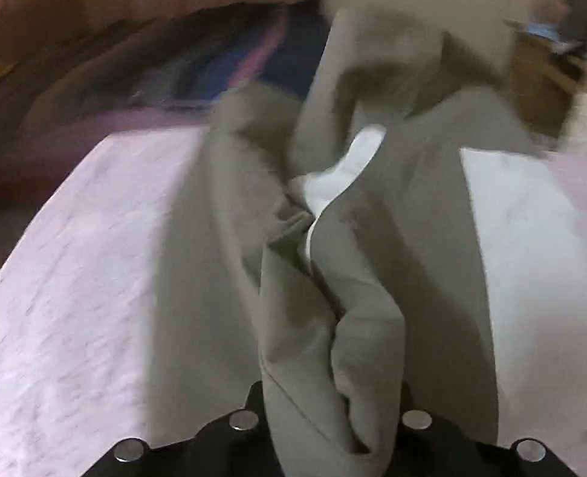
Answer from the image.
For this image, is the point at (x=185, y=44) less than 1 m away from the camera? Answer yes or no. no
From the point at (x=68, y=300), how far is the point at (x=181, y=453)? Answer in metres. approx 0.271 m
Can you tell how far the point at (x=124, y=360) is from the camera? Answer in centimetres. 23.9 cm from the camera.
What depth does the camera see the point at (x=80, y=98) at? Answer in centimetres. Maybe 126.0 cm.
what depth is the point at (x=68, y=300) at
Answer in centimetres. Roughly 28.0 cm.
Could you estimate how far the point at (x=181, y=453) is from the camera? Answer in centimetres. It's 7.0 cm away.
